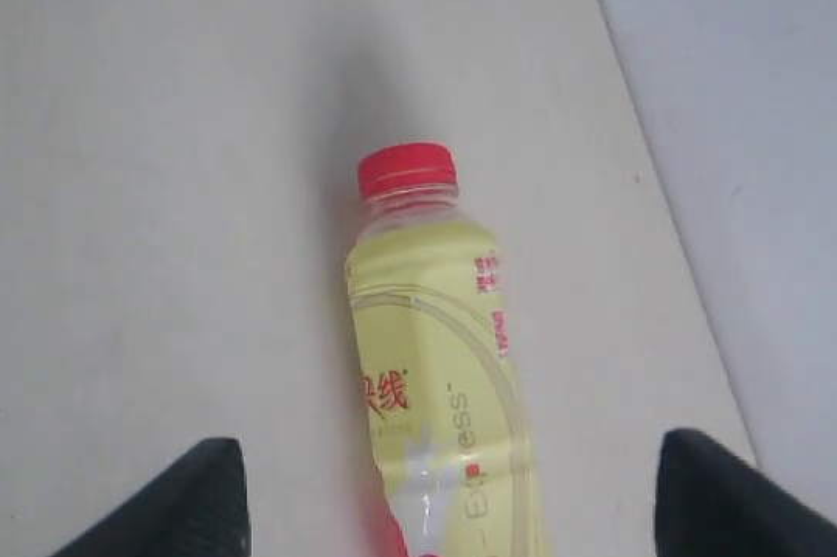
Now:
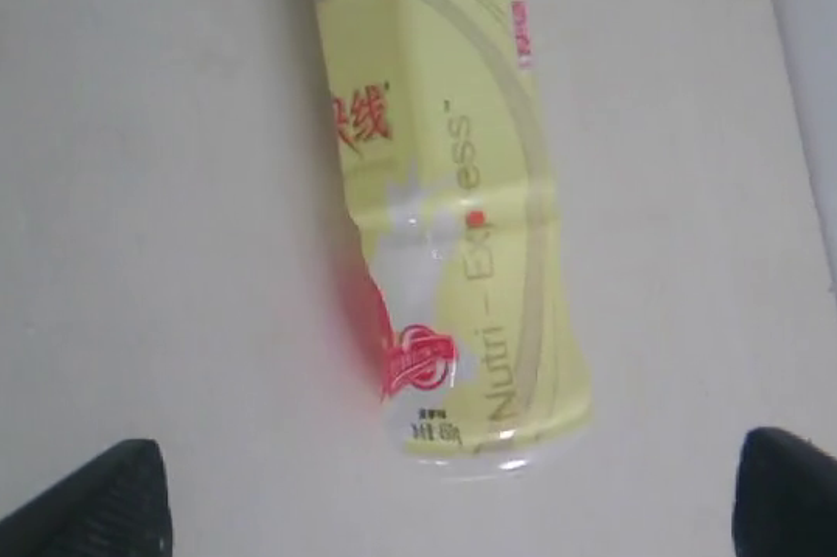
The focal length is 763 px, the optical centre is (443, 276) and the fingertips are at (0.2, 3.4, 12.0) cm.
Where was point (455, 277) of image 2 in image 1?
[459, 516]
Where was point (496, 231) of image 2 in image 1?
[488, 479]
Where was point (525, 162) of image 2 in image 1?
[508, 425]
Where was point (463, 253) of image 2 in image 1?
[464, 497]
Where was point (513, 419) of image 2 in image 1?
out of view
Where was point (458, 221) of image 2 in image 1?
[460, 472]
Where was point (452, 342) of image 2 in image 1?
out of view
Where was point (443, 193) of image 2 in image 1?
[448, 451]
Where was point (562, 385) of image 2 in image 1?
out of view
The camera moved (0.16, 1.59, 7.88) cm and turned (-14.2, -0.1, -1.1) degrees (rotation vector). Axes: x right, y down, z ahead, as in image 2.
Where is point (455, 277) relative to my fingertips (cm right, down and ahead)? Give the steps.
Same point in image 1: (459, 516)
Lens distortion: small
Without the rotation = (459, 516) rotated by (14.2, 0.1, 1.1) degrees = (457, 320)
Disparity in y = 320 - 277 = 43 px
Pixels from centre = 320 - 276 = 44 px
Depth = (focal length · move down - pixels from centre · move ahead) / disparity = (763 · 1.59 - 44 · 7.88) / 43 = (1213.17 - 346.72) / 43 = 866.45 / 43 = 20.2 cm
Right of the camera = (x - centre x) · depth / focal length = (455 - 443) · 20.2 / 763 = 0.3 cm
Down from the camera = (y - centre y) · depth / focal length = (277 - 276) · 20.2 / 763 = 0.0 cm
Offset = (right, down, depth) - fingertips = (0.3, 0.0, 20.2) - (0.2, 3.4, 12.0) = (0.1, -3.4, 8.2) cm
If I closed now, would that point be between the fingertips? no
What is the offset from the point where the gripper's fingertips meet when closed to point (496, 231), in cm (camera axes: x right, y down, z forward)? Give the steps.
Same point in image 1: (488, 479)
Lens distortion: small
Without the rotation = (488, 479) rotated by (14.2, 0.1, 1.1) degrees = (486, 286)
Disparity in y = 286 - 231 = 55 px
Pixels from centre = 286 - 276 = 10 px
Depth = (focal length · move down - pixels from centre · move ahead) / disparity = (763 · 1.59 - 10 · 7.88) / 55 = (1213.17 - 78.8) / 55 = 1134.37 / 55 = 20.6 cm
Right of the camera = (x - centre x) · depth / focal length = (496 - 443) · 20.6 / 763 = 1.4 cm
Down from the camera = (y - centre y) · depth / focal length = (231 - 276) · 20.6 / 763 = -1.2 cm
Offset = (right, down, depth) - fingertips = (1.4, -1.2, 20.6) - (0.2, 3.4, 12.0) = (1.2, -4.6, 8.6) cm
If I closed now, would that point be between the fingertips? no
